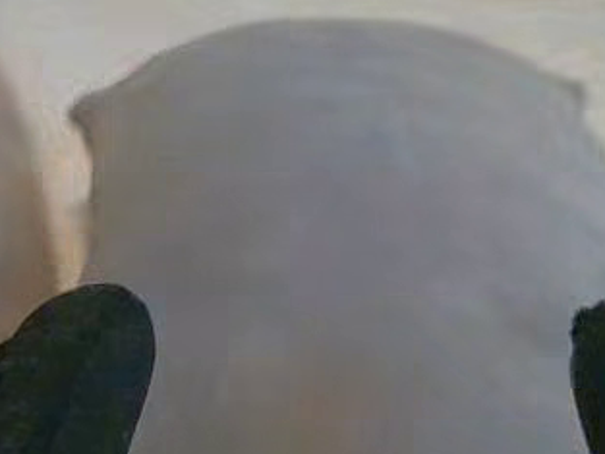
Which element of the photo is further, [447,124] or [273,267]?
[447,124]

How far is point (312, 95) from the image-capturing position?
327mm

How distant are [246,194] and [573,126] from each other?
0.17 m

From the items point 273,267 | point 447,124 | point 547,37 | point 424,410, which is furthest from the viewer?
point 547,37

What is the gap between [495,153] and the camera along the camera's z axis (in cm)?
30.6

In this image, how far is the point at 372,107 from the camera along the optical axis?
1.041ft

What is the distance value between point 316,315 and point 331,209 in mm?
53

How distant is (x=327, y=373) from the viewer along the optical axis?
0.678 ft

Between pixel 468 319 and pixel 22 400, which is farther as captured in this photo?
pixel 468 319

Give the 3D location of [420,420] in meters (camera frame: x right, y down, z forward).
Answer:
(0.029, 0.048, 0.193)

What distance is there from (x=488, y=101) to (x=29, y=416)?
0.30 metres

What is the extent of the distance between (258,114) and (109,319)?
0.24 meters

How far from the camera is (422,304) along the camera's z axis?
0.756ft

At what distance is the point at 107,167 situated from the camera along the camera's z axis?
34.8cm

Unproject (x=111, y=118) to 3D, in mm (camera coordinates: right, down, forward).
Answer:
(-91, -51, 376)

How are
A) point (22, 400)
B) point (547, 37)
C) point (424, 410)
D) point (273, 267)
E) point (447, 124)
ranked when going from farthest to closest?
point (547, 37) → point (447, 124) → point (273, 267) → point (424, 410) → point (22, 400)

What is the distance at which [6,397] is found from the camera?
0.234 feet

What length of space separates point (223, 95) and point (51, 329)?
0.26m

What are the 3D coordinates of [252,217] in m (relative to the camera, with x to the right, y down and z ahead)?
(-0.017, -0.003, 0.265)

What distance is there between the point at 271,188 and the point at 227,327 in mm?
69

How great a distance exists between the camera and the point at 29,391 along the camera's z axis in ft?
0.24

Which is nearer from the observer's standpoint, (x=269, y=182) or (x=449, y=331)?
(x=449, y=331)

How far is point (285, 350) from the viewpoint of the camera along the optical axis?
213 millimetres
